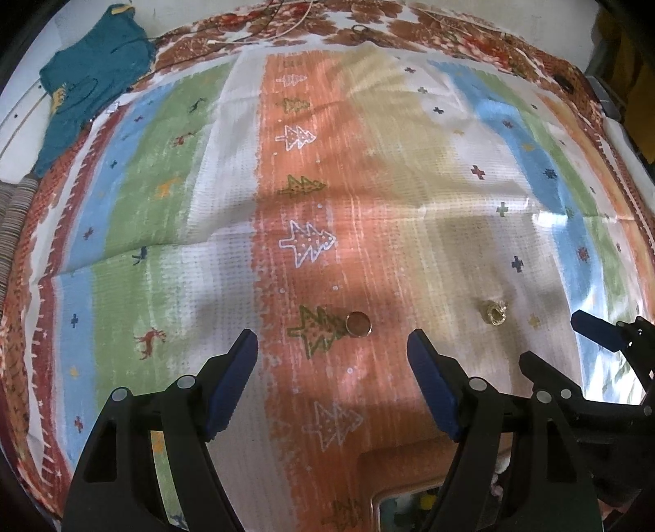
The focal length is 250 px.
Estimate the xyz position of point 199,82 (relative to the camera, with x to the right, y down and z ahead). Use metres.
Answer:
(-0.228, -0.323, 0.297)

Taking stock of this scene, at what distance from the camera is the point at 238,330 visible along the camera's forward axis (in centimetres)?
16.7

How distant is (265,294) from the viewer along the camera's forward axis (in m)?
0.179

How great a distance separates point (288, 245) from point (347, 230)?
0.157 feet

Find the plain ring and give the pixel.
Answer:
(359,324)

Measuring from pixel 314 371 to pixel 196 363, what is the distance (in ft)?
0.283

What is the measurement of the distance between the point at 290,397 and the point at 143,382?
124 millimetres

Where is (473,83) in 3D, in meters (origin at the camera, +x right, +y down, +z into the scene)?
(0.268, -0.354, 0.321)

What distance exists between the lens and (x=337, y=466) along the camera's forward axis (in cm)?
13.5

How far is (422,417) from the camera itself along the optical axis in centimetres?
15.2

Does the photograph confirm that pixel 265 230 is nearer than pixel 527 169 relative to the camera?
Yes

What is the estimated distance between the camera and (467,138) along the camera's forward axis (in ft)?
0.810

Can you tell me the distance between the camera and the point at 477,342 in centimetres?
17.1

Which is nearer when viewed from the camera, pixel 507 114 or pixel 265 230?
pixel 265 230

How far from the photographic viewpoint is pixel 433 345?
0.559 ft

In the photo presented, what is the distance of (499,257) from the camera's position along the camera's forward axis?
19.4cm

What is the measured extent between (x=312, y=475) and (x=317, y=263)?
157 mm

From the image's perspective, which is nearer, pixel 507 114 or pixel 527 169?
pixel 527 169
